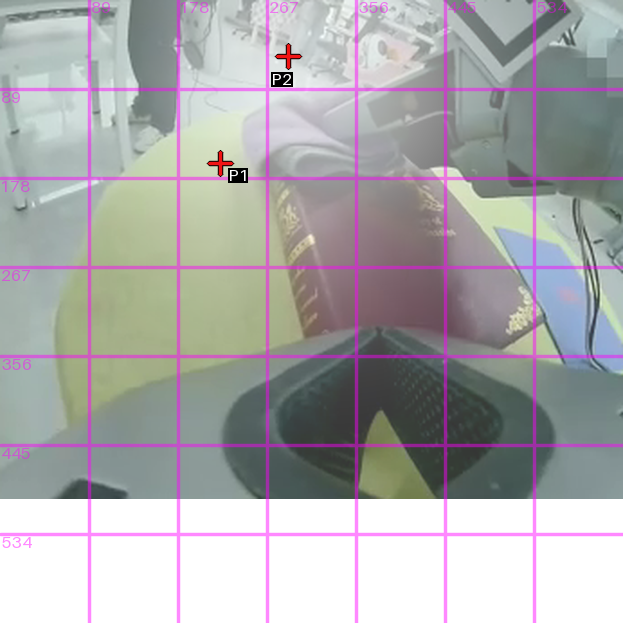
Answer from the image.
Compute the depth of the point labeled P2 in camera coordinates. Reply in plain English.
It's 11.5 feet away.

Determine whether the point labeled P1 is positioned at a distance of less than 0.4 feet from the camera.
no

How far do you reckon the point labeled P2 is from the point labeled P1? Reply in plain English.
Just about 14.1 feet.

